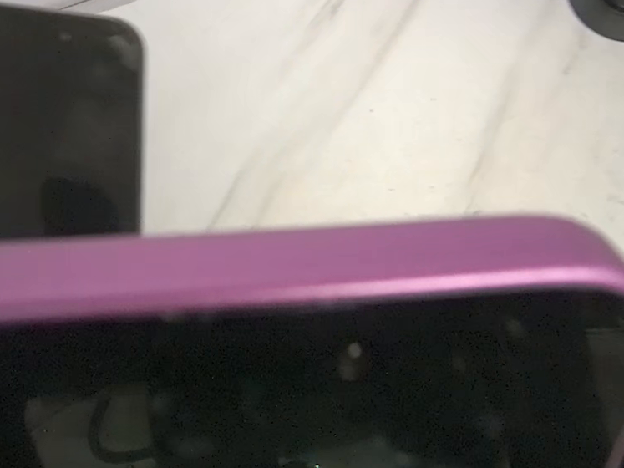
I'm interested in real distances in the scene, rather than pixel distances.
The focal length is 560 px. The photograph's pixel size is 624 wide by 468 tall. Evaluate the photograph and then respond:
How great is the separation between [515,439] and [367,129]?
326 millimetres

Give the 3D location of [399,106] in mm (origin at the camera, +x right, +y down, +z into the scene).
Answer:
(59, -83, 386)

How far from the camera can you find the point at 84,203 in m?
0.221

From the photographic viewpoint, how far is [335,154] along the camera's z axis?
36.9cm

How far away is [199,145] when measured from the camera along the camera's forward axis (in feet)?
1.186

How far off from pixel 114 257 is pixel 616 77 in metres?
0.446

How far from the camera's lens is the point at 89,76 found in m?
0.195

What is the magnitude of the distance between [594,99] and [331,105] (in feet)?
0.607

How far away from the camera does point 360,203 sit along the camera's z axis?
0.359 meters

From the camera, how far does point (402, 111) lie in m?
0.385

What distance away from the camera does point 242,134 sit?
1.204 ft

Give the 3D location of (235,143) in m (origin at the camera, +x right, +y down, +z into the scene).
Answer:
(-0.052, -0.057, 0.365)

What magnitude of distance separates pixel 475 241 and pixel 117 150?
0.183 meters

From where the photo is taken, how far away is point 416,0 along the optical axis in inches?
16.49

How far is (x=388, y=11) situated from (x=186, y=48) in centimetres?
15.4

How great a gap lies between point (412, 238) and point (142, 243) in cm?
2.3

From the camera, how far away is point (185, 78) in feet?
1.236

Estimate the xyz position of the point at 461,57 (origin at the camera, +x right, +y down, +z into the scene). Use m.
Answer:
(0.107, -0.121, 0.405)
